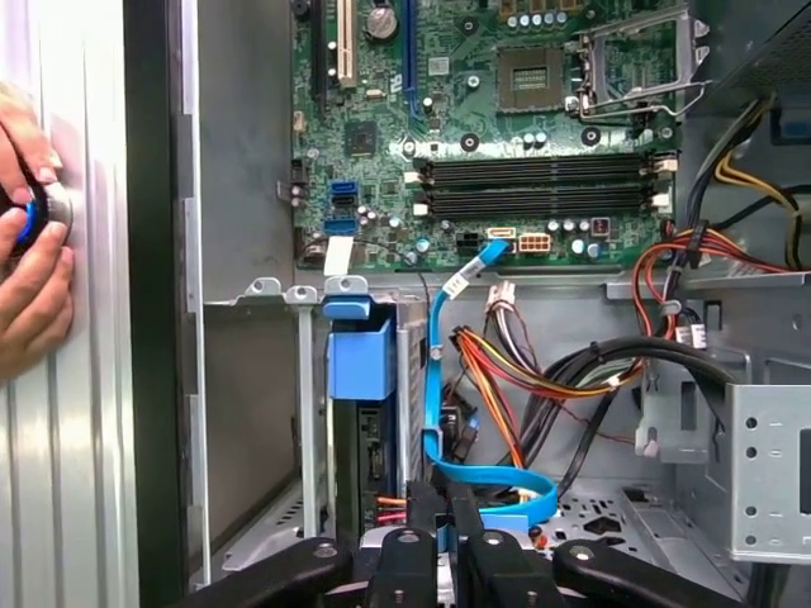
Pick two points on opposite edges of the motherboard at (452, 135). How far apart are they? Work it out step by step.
Physical size ~ 24.4 cm
Endpoints: (294, 135), (678, 135)
Size in the image = 678 - 294 = 384 px
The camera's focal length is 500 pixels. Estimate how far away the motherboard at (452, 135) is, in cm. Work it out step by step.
Distance = focal length * physical size / size in the image = 500 * 24.4 / 384 = 31.8 cm
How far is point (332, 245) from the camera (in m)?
0.28
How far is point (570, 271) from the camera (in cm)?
32.3
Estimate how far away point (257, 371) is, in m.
0.29
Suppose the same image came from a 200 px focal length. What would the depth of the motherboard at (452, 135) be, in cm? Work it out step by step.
Distance = focal length * physical size / size in the image = 200 * 24.4 / 384 = 12.7 cm
